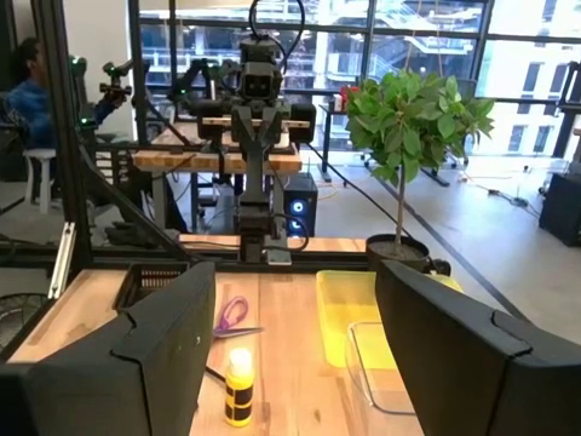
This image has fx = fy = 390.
depth at the point at column 162, row 380 (millimeters): 65
less depth (the point at column 511, row 130 vs the point at column 518, row 237): point at column 518, row 237
the point at column 443, row 112 camera range (millimeters): 582
depth to the point at column 230, row 257 (millimeters): 869
spatial distance the point at column 230, row 257 to the point at column 504, row 114 (millimeters): 4243
the point at column 420, row 149 camera range (millimeters): 605
measured distance the point at column 162, row 380 to the point at column 511, row 130 (millimeters): 4889
the point at column 504, row 114 range from camera (millimeters): 4205
